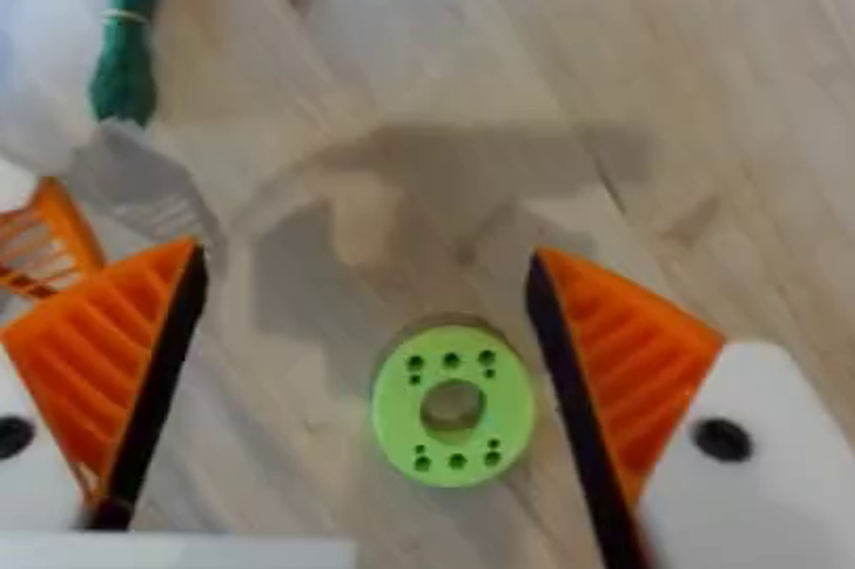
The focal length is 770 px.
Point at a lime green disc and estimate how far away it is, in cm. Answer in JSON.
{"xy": [450, 383], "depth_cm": 42.7}
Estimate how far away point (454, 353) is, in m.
0.417
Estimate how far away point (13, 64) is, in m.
0.420
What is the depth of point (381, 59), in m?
0.412
